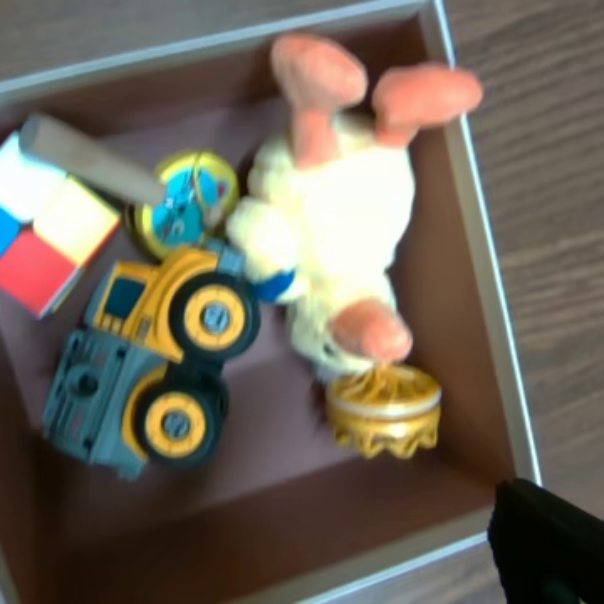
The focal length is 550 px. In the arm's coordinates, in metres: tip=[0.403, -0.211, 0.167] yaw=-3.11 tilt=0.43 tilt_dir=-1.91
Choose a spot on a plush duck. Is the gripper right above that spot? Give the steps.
Plush duck: at (319, 220)
Where the gripper would land: (177, 374)
Error right in the image: about 0.052 m
Error up in the image: about 0.058 m
Image right, in the arm's axes = (cos(yaw), sin(yaw)) = (cos(-3.11), sin(-3.11)) = (-1.000, -0.032)
Image up, in the arm's axes = (-sin(yaw), cos(yaw)) = (0.032, -1.000)
Move = error right * image right + error up * image up = 0.052 * (-1.000, -0.032) + 0.058 * (0.032, -1.000) = (-0.050, -0.060) m
Target = tip + move = (0.403, -0.211) + (-0.050, -0.060) = (0.353, -0.271) m
Distance to move = sqrt((-0.050)^2 + (-0.060)^2) = 0.078 m
Lined up (within 0.02 m)? 0.078 >= 0.02, so no
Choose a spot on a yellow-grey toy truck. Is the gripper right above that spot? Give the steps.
Yellow-grey toy truck: at (136, 405)
Where the gripper would land: (177, 374)
Error right in the image: about -0.014 m
Error up in the image: about -0.013 m
Image right, in the arm's axes = (cos(yaw), sin(yaw)) = (cos(-3.11), sin(-3.11)) = (-1.000, -0.032)
Image up, in the arm's axes = (-sin(yaw), cos(yaw)) = (0.032, -1.000)
Move = error right * image right + error up * image up = -0.014 * (-1.000, -0.032) + (-0.013) * (0.032, -1.000) = (0.014, 0.013) m
Target = tip + move = (0.403, -0.211) + (0.014, 0.013) = (0.417, -0.198) m
Distance to move = sqrt(0.014^2 + 0.013^2) = 0.019 m
Lined up (within 0.02 m)? 0.019 < 0.02, so yes
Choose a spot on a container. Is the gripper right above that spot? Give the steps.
Container: at (301, 520)
Where the gripper would land: (177, 374)
Error right in the image: about 0.058 m
Error up in the image: about -0.072 m
Image right, in the arm's axes = (cos(yaw), sin(yaw)) = (cos(-3.11), sin(-3.11)) = (-1.000, -0.032)
Image up, in the arm's axes = (-sin(yaw), cos(yaw)) = (0.032, -1.000)
Move = error right * image right + error up * image up = 0.058 * (-1.000, -0.032) + (-0.072) * (0.032, -1.000) = (-0.060, 0.070) m
Target = tip + move = (0.403, -0.211) + (-0.060, 0.070) = (0.343, -0.141) m
Distance to move = sqrt((-0.060)^2 + 0.070^2) = 0.092 m
Lined up (within 0.02 m)? 0.092 >= 0.02, so no
